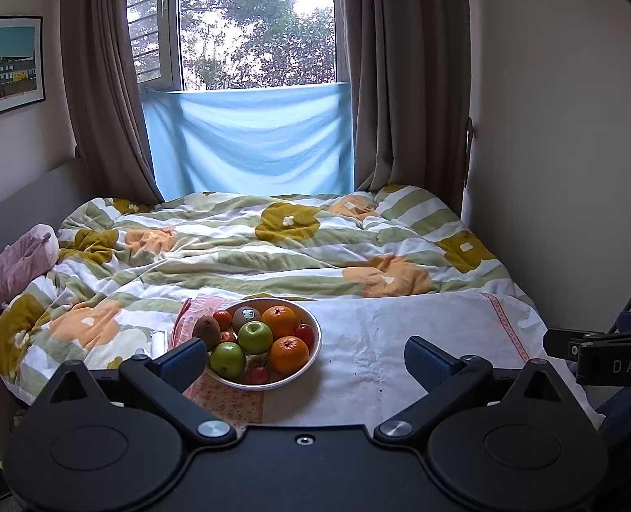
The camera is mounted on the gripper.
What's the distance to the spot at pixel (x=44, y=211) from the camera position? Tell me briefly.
Depth: 38.7 inches.
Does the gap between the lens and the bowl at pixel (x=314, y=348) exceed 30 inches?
no
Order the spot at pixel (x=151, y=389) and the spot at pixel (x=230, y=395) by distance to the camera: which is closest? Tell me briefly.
The spot at pixel (x=151, y=389), by the look of it.
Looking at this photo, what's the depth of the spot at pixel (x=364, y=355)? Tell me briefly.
19.0 inches, roughly.
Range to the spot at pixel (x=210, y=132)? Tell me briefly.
Approximately 61.4 inches.
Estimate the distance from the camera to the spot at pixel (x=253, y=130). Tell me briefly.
Looks like 62.2 inches.
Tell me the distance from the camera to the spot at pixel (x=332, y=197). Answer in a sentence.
I'd estimate 60.3 inches.
